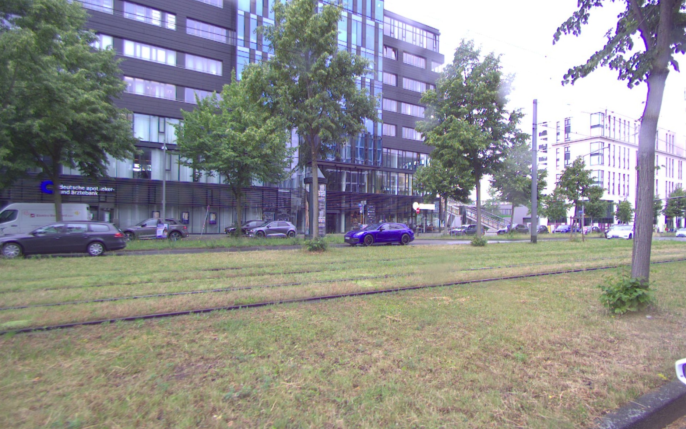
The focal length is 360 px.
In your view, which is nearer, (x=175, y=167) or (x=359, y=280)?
(x=359, y=280)

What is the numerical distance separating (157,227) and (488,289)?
856 inches

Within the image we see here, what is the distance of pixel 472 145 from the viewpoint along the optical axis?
17470 mm

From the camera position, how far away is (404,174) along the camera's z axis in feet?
169

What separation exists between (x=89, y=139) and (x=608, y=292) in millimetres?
23242

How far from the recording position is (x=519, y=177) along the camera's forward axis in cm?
3818

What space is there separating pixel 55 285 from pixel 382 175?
1889 inches

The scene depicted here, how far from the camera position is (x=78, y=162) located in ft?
69.3

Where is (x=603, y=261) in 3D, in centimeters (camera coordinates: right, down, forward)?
(869, 152, 1211)

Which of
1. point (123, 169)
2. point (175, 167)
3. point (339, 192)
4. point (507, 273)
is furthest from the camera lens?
point (339, 192)

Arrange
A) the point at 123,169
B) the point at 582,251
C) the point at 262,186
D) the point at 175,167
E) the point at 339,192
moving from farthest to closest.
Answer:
the point at 339,192 → the point at 262,186 → the point at 175,167 → the point at 123,169 → the point at 582,251

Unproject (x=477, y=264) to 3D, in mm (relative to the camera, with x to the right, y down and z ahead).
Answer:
(4059, 1452, 10951)

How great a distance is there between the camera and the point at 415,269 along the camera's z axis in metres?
9.75

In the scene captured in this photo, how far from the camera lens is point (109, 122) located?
19.6m

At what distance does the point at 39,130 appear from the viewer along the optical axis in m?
17.1

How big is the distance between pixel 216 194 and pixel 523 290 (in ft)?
113

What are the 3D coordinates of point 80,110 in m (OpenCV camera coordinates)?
(-8.23, -3.14, 11.37)

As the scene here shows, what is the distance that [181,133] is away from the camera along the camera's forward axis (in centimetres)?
2521

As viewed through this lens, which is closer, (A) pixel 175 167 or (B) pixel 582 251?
(B) pixel 582 251

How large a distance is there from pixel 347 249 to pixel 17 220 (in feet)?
63.5

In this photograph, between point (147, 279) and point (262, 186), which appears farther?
point (262, 186)

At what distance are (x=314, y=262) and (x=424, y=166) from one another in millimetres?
26316

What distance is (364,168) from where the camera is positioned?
154ft
